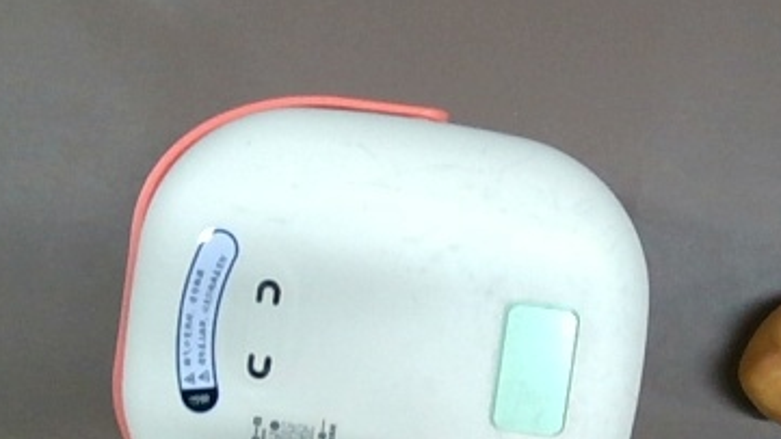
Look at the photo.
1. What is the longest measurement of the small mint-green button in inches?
1.8 in
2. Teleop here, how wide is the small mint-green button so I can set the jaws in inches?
0.9 in
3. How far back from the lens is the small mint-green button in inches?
11.2 in
